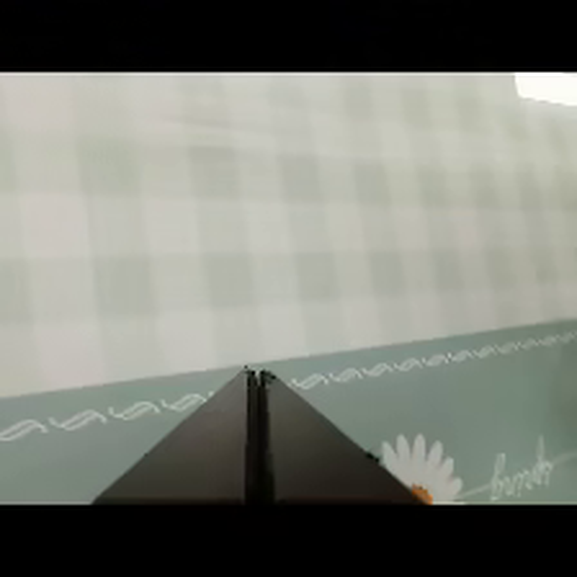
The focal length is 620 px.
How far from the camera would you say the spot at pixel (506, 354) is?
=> ~0.585m
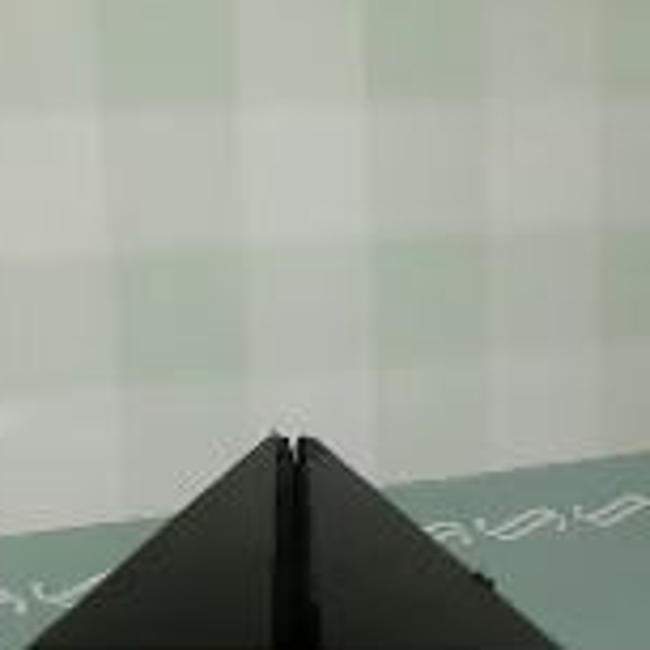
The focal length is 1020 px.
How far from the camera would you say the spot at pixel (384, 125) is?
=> ~0.305m
